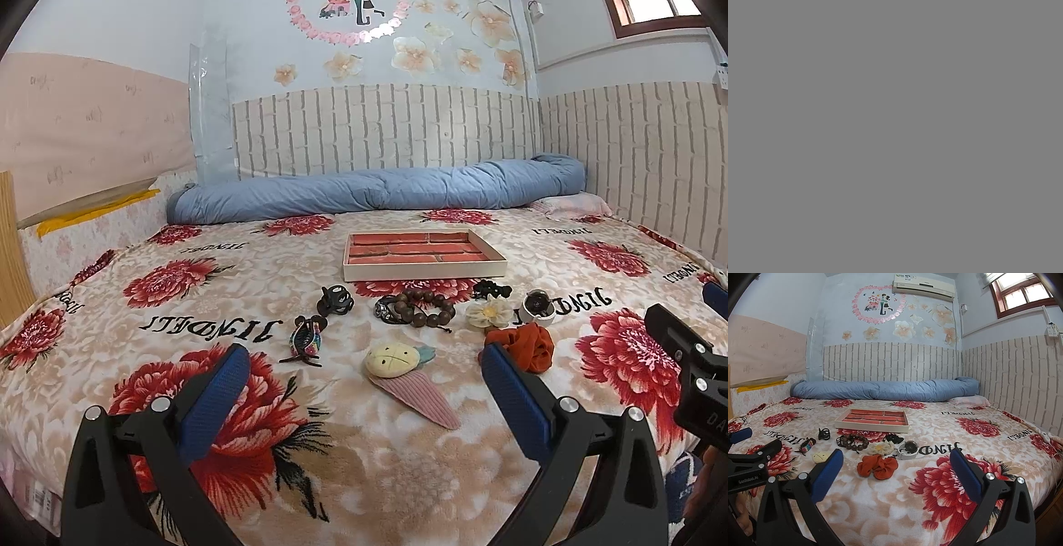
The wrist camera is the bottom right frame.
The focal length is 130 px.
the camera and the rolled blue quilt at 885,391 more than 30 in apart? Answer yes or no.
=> yes
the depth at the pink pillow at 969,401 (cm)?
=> about 103 cm
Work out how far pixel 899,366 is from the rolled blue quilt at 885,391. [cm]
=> about 53 cm
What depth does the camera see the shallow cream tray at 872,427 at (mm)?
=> about 533 mm
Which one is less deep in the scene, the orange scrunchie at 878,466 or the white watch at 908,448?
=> the orange scrunchie
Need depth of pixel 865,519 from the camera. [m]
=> about 0.16 m
